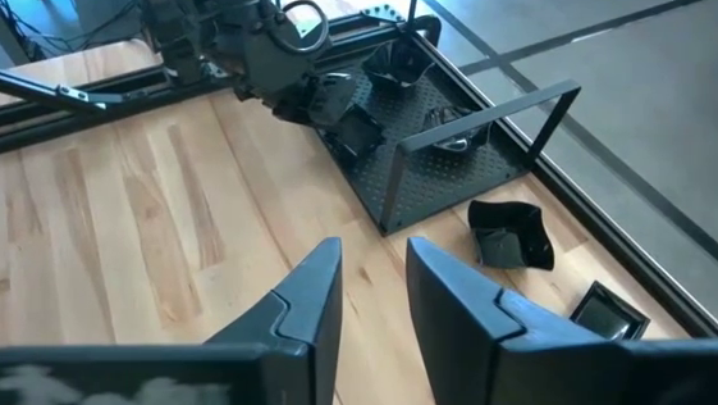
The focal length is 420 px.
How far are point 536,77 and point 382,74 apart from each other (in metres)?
1.743

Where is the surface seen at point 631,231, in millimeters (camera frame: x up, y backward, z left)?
(-106, -1571, -1007)

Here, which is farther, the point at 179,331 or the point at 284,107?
the point at 284,107

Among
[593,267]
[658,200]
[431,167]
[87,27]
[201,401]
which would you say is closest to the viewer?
[201,401]

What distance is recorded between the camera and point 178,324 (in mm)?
424

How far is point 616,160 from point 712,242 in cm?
44.0

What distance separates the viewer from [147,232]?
1.578ft

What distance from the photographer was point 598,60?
218.3 cm

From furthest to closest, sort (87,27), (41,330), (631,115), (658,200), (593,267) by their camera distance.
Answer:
1. (631,115)
2. (87,27)
3. (658,200)
4. (593,267)
5. (41,330)

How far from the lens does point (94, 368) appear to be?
1.30 inches

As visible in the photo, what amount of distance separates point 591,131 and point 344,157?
1.703 meters

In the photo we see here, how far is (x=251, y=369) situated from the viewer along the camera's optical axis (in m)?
0.034

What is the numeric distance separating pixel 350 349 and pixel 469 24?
2.287 m

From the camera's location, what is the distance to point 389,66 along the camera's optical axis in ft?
2.154

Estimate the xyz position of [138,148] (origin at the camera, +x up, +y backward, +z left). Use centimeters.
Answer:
(7.4, -55.2, 30.0)

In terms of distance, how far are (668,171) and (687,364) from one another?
7.029 feet

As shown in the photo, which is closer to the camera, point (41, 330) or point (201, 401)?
point (201, 401)

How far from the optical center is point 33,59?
54.56 inches

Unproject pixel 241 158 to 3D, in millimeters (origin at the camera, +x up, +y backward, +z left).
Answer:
(60, -554, 159)

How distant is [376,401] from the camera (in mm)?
398

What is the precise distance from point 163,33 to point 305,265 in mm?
539

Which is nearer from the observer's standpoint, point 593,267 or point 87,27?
point 593,267

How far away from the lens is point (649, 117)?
76.63 inches
